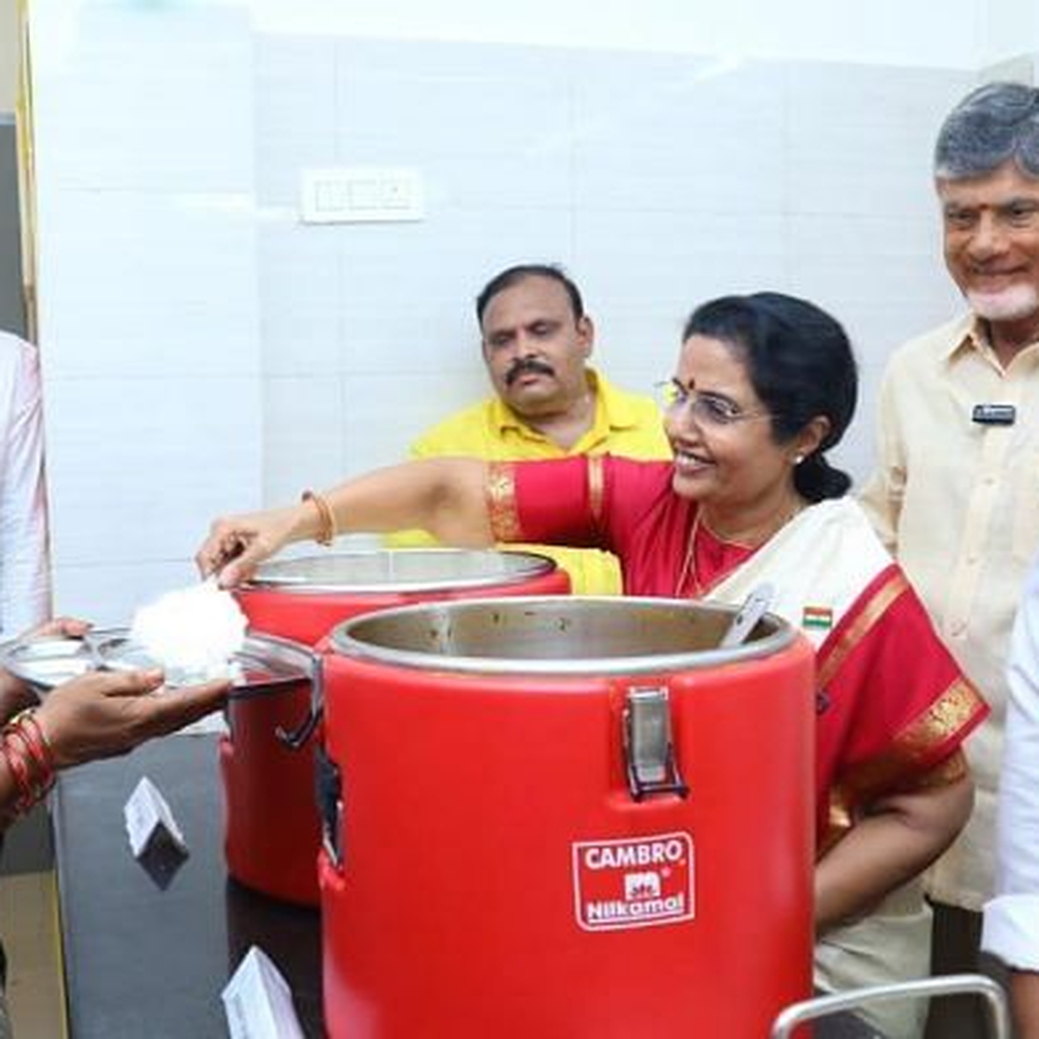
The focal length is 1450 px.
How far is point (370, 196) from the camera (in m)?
2.926
